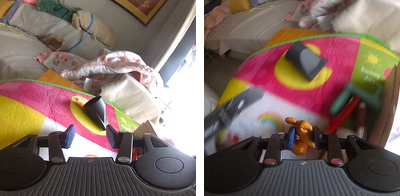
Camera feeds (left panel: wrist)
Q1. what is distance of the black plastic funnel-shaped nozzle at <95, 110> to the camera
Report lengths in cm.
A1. Roughly 23.8 centimetres.

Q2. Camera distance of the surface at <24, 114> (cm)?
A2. Roughly 13.5 centimetres from the viewpoint.

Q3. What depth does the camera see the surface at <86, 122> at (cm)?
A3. Looks like 22.8 centimetres.

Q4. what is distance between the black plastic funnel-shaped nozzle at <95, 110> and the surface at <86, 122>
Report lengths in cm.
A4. It comes to 3.2 centimetres.

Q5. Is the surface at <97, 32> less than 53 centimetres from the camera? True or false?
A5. False.

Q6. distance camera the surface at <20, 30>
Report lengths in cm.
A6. It's roughly 64.7 centimetres from the lens.

